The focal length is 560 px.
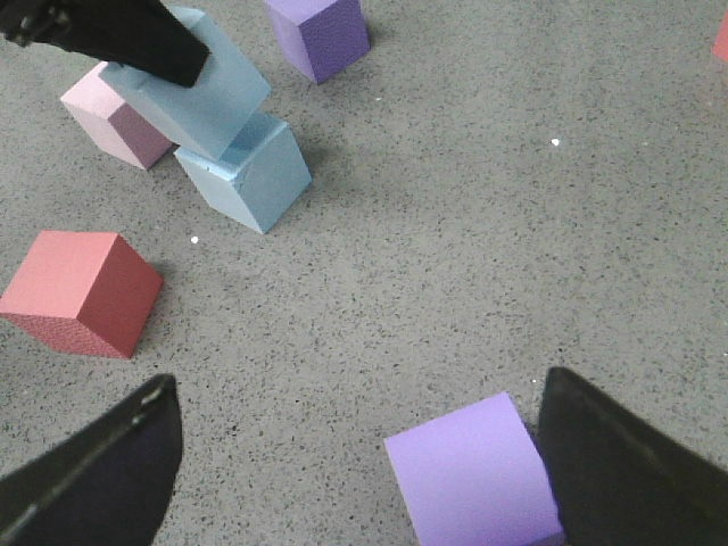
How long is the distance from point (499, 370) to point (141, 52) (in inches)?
10.14

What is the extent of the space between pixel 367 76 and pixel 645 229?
0.259 metres

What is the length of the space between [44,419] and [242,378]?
0.133m

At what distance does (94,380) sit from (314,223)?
18.1cm

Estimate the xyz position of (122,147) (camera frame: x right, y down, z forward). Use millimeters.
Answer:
(-195, -92, 462)

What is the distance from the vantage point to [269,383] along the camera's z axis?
0.348m

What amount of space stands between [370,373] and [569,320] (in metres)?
0.122

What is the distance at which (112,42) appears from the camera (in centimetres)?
27.5

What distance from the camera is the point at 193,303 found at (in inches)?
15.44

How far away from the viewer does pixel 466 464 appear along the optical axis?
243mm

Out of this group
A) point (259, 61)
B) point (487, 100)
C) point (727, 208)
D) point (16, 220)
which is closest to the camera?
point (727, 208)

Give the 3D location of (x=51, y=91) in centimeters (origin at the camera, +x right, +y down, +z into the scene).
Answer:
(-31.2, -17.0, 57.1)

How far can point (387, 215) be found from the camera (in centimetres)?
40.2

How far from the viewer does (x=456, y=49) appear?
48.5cm

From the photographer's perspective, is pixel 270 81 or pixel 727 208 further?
pixel 270 81

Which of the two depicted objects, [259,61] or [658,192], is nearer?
[658,192]

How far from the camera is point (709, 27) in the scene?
44.0 centimetres

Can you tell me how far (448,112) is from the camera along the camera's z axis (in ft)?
1.463

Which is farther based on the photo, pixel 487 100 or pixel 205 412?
pixel 487 100

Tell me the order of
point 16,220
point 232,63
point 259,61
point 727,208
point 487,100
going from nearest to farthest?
point 232,63 → point 727,208 → point 487,100 → point 16,220 → point 259,61

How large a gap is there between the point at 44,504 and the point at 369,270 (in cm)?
31.4

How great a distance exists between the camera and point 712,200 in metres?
0.357

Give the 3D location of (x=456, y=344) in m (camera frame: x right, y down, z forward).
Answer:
(0.058, 0.051, 0.338)
